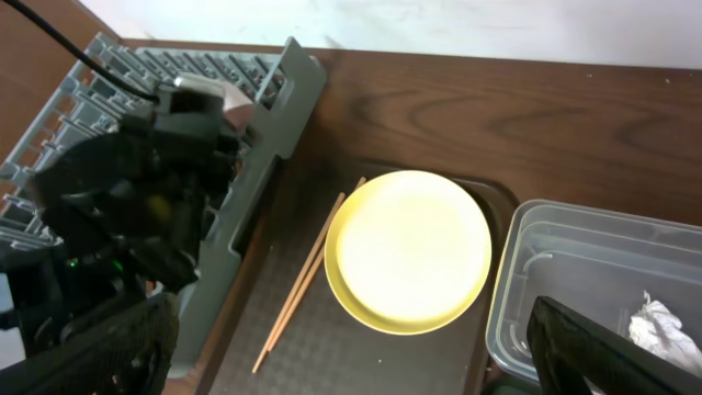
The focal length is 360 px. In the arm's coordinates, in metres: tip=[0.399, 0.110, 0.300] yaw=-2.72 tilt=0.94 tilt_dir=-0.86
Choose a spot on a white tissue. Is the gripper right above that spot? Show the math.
White tissue: at (656, 335)
Spot straight below the gripper: (458, 359)
Gap right in the picture ≈ 0.162 m
Gap up in the picture ≈ 0.018 m
Picture right, in the arm's axes = (cos(yaw), sin(yaw)) = (cos(-2.72), sin(-2.72)) = (-0.912, -0.409)
Picture up, in the arm's axes = (-sin(yaw), cos(yaw)) = (0.409, -0.912)
Move = gap right * picture right + gap up * picture up = 0.162 * (-0.912, -0.409) + 0.018 * (0.409, -0.912) = (-0.140, -0.083) m
New position = tip + move = (0.399, 0.110) + (-0.140, -0.083) = (0.259, 0.027) m
Distance to move = sqrt((-0.140)^2 + (-0.083)^2) = 0.163 m
Lined up (within 0.02 m)? 0.163 >= 0.02, so no
